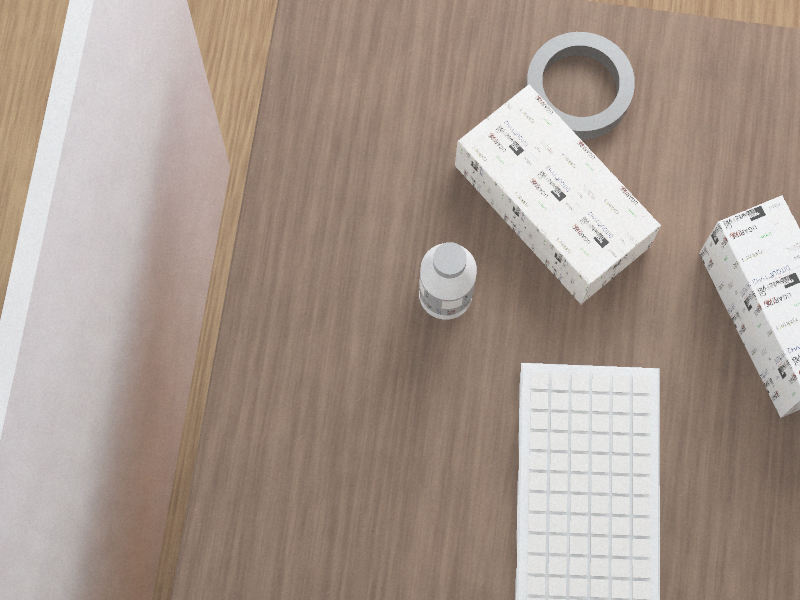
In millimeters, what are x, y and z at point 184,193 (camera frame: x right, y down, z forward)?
(-259, -128, 1993)

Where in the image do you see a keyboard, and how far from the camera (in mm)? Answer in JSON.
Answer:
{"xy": [588, 483], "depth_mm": 1526}

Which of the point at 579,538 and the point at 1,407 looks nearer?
the point at 1,407

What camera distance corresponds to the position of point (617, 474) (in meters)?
1.53

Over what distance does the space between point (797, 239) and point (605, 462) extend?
0.27 meters

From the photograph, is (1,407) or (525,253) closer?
(1,407)

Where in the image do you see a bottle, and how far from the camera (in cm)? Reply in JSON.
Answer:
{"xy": [447, 280], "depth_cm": 149.3}

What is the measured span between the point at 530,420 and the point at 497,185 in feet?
0.72

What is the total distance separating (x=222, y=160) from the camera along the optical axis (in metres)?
2.26

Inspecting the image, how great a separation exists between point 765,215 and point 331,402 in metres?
0.44

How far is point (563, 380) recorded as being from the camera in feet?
5.08

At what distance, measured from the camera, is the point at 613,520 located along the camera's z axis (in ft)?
4.97

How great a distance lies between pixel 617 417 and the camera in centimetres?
154.1

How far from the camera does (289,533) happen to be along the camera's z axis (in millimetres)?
1526

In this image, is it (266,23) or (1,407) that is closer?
(1,407)

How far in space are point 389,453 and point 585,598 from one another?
0.22m

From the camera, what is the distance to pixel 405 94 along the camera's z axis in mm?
1647

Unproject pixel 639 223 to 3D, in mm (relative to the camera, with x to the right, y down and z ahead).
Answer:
(222, -71, 1541)

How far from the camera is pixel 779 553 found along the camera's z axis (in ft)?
5.00
